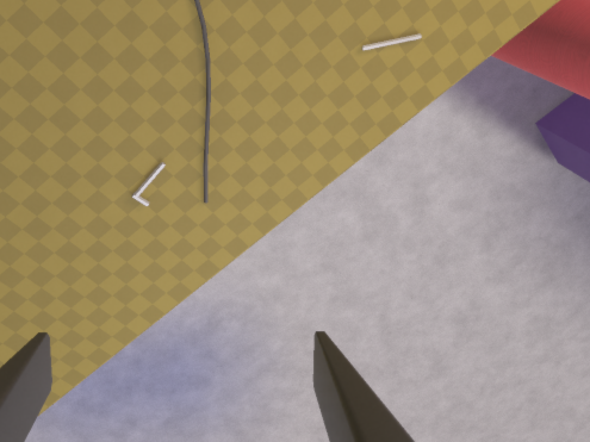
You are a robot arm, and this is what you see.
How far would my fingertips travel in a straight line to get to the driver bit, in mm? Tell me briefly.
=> Estimated at 330 mm.
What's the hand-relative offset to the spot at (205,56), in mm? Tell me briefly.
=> Roughly 1 mm right, 83 mm up and 262 mm forward.
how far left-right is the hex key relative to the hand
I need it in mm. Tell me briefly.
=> About 46 mm left.
